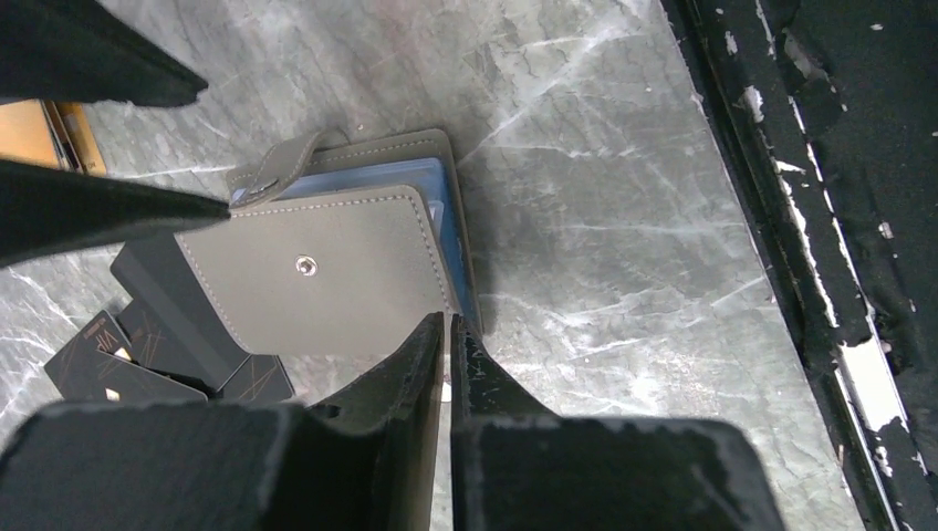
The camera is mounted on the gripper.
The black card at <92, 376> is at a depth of 27cm.
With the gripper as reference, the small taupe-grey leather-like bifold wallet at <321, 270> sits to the left.
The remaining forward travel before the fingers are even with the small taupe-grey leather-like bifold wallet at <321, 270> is 2cm.
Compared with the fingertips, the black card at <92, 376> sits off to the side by 21cm to the left.
